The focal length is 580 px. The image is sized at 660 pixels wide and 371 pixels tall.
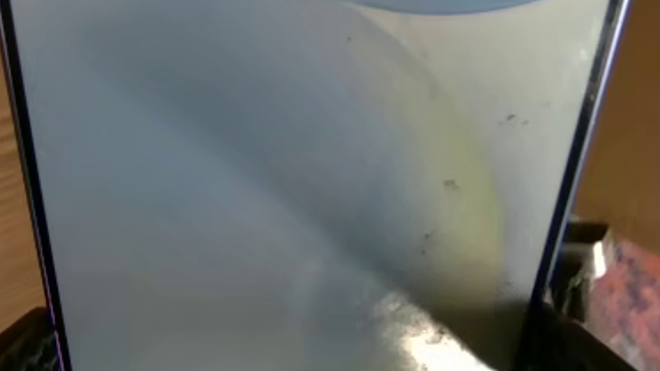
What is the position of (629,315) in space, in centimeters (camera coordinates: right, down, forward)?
(46.3, 19.9, 96.3)

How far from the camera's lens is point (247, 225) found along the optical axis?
0.080m

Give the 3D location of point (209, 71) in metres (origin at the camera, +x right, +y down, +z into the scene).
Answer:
(-0.015, -0.014, 0.070)

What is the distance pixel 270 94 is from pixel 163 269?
31 millimetres

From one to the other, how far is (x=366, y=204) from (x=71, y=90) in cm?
4.2

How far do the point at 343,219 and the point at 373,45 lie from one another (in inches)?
0.98

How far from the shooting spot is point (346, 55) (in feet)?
0.232

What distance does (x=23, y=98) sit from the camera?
0.227ft

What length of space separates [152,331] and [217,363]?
1.2cm

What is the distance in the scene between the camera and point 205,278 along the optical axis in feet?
0.274

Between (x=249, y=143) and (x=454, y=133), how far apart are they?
27 mm

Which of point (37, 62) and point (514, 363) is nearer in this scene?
point (37, 62)

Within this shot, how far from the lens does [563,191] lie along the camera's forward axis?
0.274ft

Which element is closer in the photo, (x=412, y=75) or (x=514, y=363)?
(x=412, y=75)

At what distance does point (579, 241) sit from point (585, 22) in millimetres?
361

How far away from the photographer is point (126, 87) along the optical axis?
0.228 feet

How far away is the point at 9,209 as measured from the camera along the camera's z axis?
0.339m

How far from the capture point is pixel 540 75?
74 mm

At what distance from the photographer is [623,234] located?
3.058 feet

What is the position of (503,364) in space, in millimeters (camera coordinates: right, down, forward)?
(27, 28, 96)

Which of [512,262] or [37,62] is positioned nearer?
[37,62]
